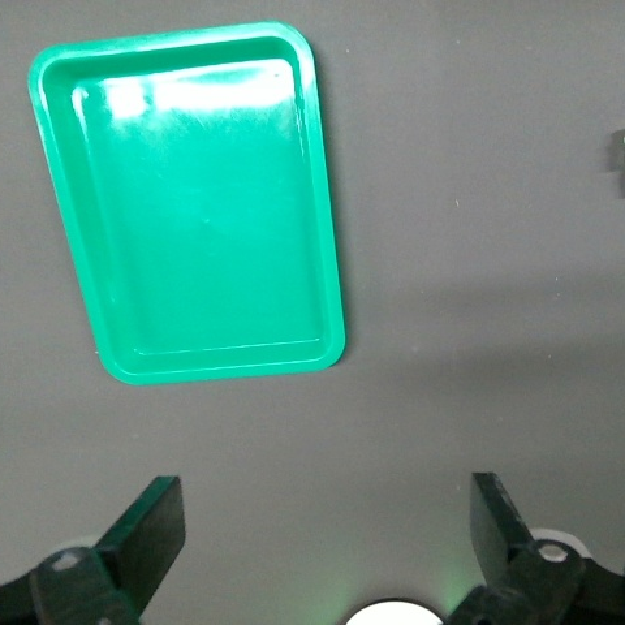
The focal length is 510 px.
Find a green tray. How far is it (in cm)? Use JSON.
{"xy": [181, 137], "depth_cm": 49.5}
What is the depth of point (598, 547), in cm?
62.6
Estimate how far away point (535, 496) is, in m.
0.607
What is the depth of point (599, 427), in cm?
57.6
